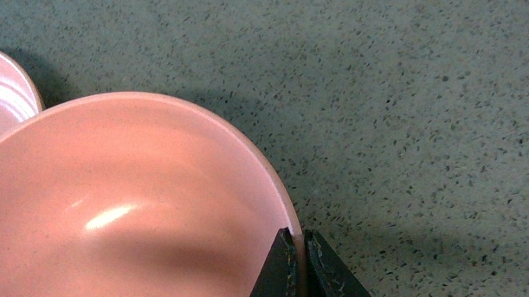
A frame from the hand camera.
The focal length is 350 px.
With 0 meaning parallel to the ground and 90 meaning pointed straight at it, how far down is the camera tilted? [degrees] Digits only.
65

